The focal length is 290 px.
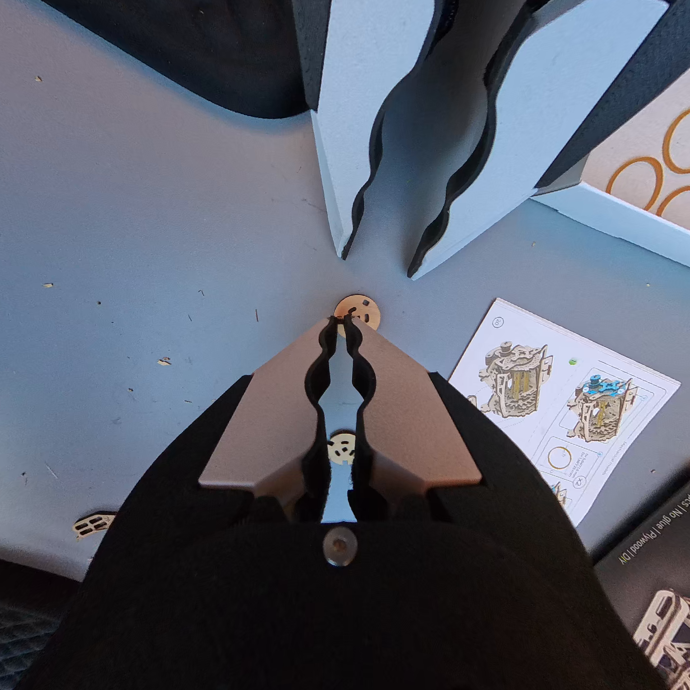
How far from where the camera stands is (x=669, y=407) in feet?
0.63

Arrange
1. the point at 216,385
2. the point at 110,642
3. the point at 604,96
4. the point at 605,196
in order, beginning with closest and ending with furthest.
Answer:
1. the point at 110,642
2. the point at 604,96
3. the point at 605,196
4. the point at 216,385

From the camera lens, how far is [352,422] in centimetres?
18.5

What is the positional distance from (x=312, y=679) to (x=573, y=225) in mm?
200

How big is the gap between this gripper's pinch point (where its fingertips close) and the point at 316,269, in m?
0.03

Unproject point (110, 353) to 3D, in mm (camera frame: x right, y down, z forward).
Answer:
(-132, 5, 163)

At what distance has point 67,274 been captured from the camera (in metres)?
0.15

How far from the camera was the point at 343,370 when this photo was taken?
0.567ft

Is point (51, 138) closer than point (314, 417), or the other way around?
point (314, 417)

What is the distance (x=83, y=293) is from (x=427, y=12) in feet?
0.61

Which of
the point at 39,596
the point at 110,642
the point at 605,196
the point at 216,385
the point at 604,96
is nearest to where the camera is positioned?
the point at 110,642

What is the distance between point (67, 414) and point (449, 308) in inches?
9.20

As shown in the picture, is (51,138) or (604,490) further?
(604,490)

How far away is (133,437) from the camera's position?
0.18 meters

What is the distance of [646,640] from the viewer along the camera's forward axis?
190 millimetres

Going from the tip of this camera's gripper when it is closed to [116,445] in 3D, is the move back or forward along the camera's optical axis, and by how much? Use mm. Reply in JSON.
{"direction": "forward", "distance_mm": 28}

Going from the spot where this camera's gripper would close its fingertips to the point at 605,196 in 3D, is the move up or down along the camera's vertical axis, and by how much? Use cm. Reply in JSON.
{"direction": "up", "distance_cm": 4.7}

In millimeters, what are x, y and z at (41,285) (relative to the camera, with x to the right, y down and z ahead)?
(-157, -31, 149)

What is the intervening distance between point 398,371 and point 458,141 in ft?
0.39

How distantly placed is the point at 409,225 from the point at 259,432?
12.4 centimetres

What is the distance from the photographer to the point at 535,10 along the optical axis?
0.07 m

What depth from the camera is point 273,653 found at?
0.129 feet

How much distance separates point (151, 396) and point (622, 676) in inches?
7.99

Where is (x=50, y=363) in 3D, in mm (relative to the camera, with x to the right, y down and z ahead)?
(-166, 10, 162)

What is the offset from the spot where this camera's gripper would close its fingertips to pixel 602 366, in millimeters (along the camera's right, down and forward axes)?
(161, 26, 26)

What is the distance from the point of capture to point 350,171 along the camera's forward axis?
103 mm
